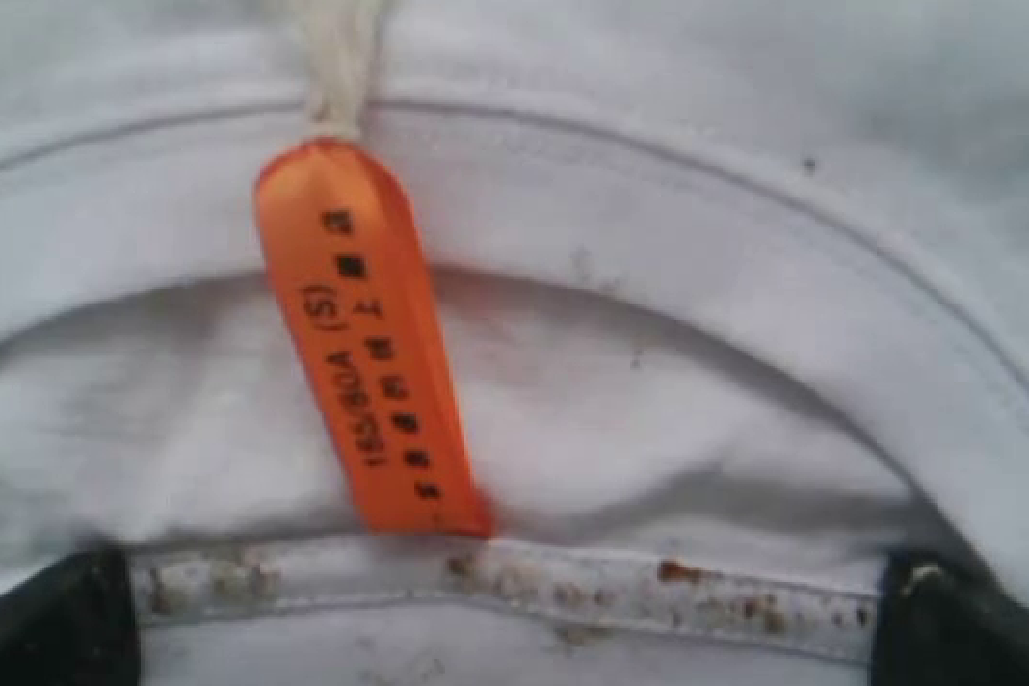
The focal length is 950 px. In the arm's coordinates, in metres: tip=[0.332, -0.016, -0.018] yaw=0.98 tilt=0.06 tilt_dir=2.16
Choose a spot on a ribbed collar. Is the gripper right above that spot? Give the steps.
Ribbed collar: at (507, 613)
Where the gripper would land: (515, 622)
Offset right in the picture ≈ -0.001 m
Offset up in the picture ≈ 0.003 m
Picture right, in the arm's axes = (cos(yaw), sin(yaw)) = (cos(0.98), sin(0.98)) = (0.557, 0.830)
Picture up, in the arm's axes = (-sin(yaw), cos(yaw)) = (-0.830, 0.557)
Move = offset right × picture right + offset up × picture up = -0.001 × (0.557, 0.830) + 0.003 × (-0.830, 0.557) = (-0.003, 0.001) m
Goal = tip + move = (0.332, -0.016) + (-0.003, 0.001) = (0.329, -0.015) m
Distance to move = √((-0.003)² + 0.001²) = 0.003 m
Lined up (within 0.02 m)? 0.003 < 0.02, so yes
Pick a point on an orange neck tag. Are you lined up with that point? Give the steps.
Orange neck tag: at (372, 355)
Where the gripper would land: (515, 622)
Offset right in the picture ≈ -0.015 m
Offset up in the picture ≈ 0.040 m
Picture right, in the arm's axes = (cos(yaw), sin(yaw)) = (cos(0.98), sin(0.98)) = (0.557, 0.830)
Picture up, in the arm's axes = (-sin(yaw), cos(yaw)) = (-0.830, 0.557)
Move = offset right × picture right + offset up × picture up = -0.015 × (0.557, 0.830) + 0.040 × (-0.830, 0.557) = (-0.042, 0.010) m
Goal = tip + move = (0.332, -0.016) + (-0.042, 0.010) = (0.290, -0.006) m
Distance to move = √((-0.042)² + 0.010²) = 0.043 m
Lined up (within 0.02 m)? 0.043 ≥ 0.02, so no
